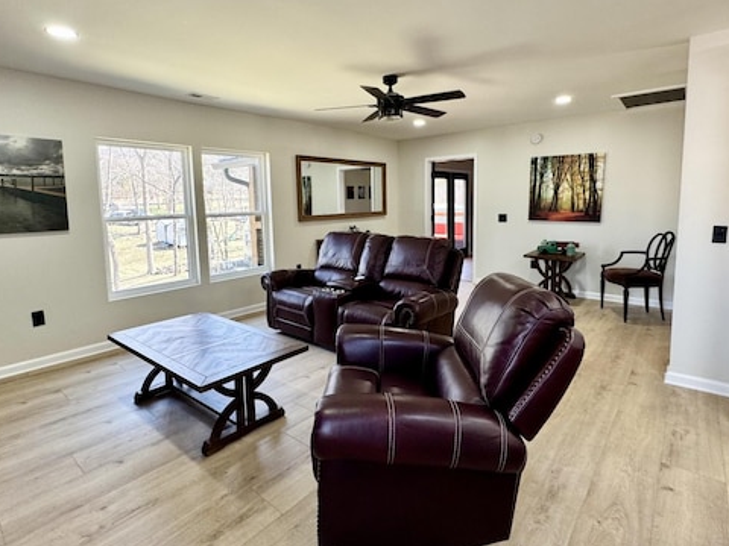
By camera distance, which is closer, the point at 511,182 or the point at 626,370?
the point at 626,370

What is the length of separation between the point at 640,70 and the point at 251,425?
3958 millimetres

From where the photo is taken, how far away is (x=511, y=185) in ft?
18.8

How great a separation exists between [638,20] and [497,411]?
2.43 m

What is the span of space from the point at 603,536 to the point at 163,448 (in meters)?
2.15

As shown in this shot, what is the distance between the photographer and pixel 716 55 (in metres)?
2.53

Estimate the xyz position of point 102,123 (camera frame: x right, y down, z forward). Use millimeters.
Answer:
(-2312, -1328, 3428)

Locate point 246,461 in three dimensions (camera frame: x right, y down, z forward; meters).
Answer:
(-0.62, 0.98, 2.21)

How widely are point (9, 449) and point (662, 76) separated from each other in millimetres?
5346

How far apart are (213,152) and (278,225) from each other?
118cm

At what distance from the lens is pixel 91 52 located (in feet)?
8.52

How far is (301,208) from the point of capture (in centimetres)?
527

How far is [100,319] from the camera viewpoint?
365 cm

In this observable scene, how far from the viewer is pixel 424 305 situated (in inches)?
122

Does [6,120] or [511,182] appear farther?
[511,182]

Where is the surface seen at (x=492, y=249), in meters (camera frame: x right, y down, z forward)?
(1.92, -0.38, 6.11)

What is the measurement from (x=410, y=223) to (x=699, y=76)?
466 cm

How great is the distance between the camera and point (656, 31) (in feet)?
8.08

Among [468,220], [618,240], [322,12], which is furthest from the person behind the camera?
[468,220]

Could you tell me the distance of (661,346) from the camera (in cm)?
372

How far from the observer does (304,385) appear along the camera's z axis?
9.97ft

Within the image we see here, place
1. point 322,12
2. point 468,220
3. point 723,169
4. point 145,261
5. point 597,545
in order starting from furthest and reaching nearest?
point 468,220
point 145,261
point 723,169
point 322,12
point 597,545

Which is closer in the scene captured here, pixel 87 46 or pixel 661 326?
pixel 87 46
